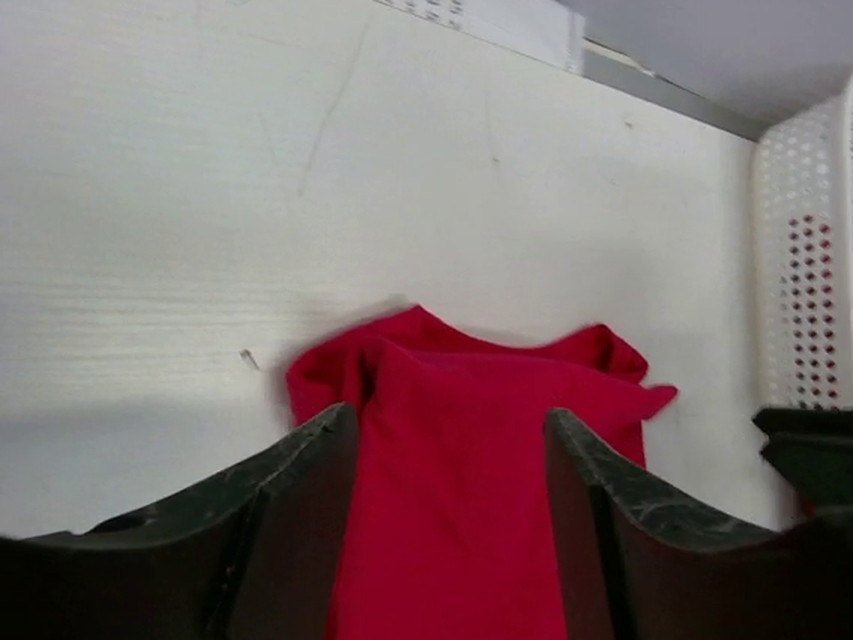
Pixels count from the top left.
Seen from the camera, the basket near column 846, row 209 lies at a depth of 435 millimetres.
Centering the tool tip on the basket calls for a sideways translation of 284 millimetres to the right.
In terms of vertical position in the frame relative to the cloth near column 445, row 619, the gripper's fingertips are further up.
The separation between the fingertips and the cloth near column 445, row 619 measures 177 millimetres.
